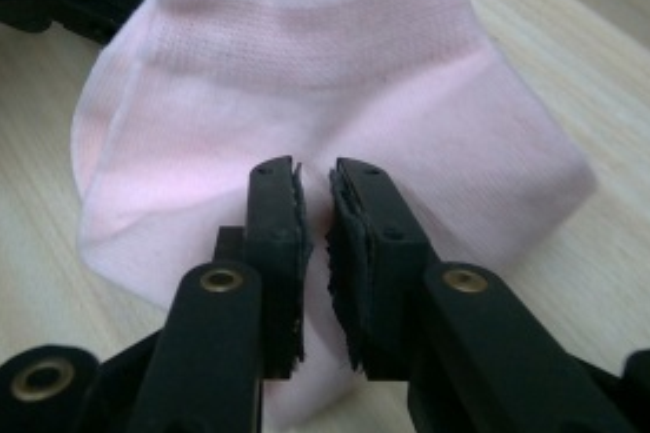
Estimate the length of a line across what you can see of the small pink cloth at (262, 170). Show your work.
True span ≈ 8.1 cm
Edge pixels: (116, 282), (472, 11)
Apparent span = √((472 − 116)² + (282 − 11)²) = 447 px
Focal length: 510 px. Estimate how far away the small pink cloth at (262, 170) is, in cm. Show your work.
Depth = focal length × true span ÷ apparent span = 510 × 8.1 ÷ 447 = 9.2 cm
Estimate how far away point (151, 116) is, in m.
0.097
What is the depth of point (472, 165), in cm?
8.5
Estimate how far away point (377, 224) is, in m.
0.073
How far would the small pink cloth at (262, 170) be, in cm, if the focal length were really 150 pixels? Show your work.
Depth = focal length × true span ÷ apparent span = 150 × 8.1 ÷ 447 = 2.7 cm
